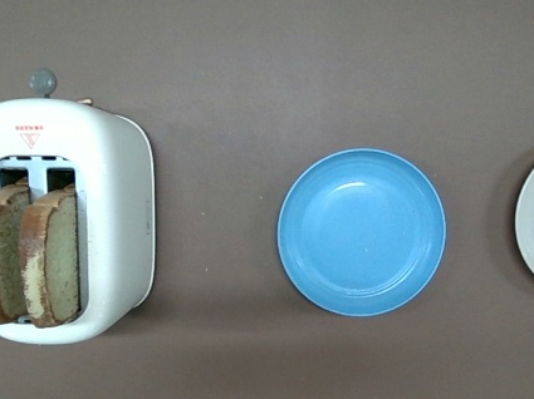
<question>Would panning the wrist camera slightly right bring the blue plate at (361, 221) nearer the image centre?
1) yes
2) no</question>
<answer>1)</answer>
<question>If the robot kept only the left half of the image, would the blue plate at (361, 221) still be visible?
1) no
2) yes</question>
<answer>1)</answer>
